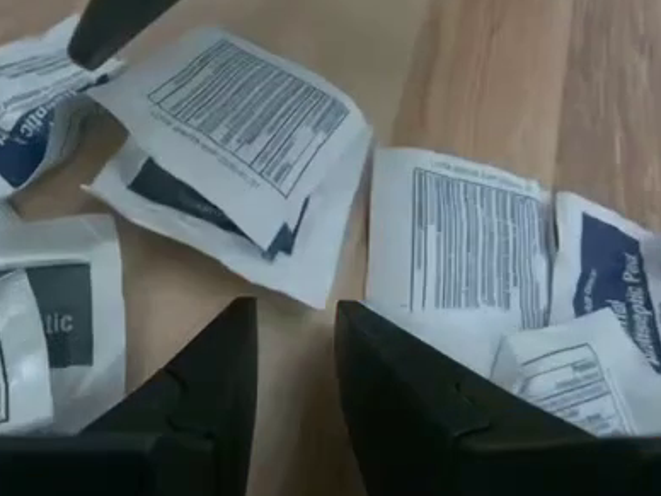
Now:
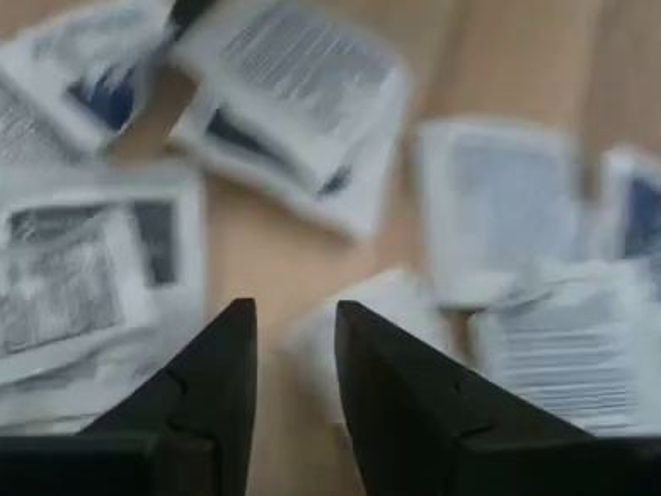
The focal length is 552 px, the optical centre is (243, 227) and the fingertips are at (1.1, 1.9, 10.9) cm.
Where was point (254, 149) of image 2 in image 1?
[188, 204]
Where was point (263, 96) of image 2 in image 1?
[198, 142]
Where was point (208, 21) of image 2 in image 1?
[139, 62]
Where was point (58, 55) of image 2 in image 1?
out of view
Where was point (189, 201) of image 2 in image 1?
[108, 267]
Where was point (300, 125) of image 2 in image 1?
[241, 175]
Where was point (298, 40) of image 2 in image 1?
[242, 82]
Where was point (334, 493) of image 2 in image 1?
out of view
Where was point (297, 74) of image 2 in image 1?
[238, 118]
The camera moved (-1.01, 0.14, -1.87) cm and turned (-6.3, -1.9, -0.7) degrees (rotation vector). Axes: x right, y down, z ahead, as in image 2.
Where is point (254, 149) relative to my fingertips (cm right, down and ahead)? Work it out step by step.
In image 1: (188, 204)
Lens distortion: small
Corrected for the turn = (188, 204) rotated by (6.3, 1.9, 0.7) degrees = (207, 142)
Shift in x = 207 - 254 = -47 px
Pixels from centre = 207 - 243 = -36 px
Depth = (focal length * move right - pixels from centre * move ahead) / shift = (552 * (-1.01) - (-36) * (-1.87)) / (-47) = (-557.52 - 67.32) / (-47) = -624.84 / (-47) = 13.3 cm
Right of the camera = (x - centre x) * depth / focal length = (254 - 243) * 13.3 / 552 = 0.3 cm
Down from the camera = (y - centre y) * depth / focal length = (149 - 227) * 13.3 / 552 = -1.9 cm
From the fingertips = (right, down, depth) - fingertips = (0.3, -1.9, 13.3) - (1.1, 1.9, 10.9) = (-0.8, -3.8, 2.4) cm
Between the fingers? no
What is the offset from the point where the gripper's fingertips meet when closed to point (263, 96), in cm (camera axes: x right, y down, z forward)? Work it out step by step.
In image 1: (198, 142)
Lens distortion: small
Corrected for the turn = (198, 142) rotated by (6.3, 1.9, 0.7) degrees = (217, 78)
Shift in x = 217 - 263 = -46 px
Pixels from centre = 217 - 243 = -26 px
Depth = (focal length * move right - pixels from centre * move ahead) / shift = (552 * (-1.01) - (-26) * (-1.87)) / (-46) = (-557.52 - 48.62) / (-46) = -606.14 / (-46) = 13.2 cm
Right of the camera = (x - centre x) * depth / focal length = (263 - 243) * 13.2 / 552 = 0.5 cm
Down from the camera = (y - centre y) * depth / focal length = (96 - 227) * 13.2 / 552 = -3.1 cm
From the fingertips = (right, down, depth) - fingertips = (0.5, -3.1, 13.2) - (1.1, 1.9, 10.9) = (-0.6, -5.0, 2.3) cm
Between the fingers? no
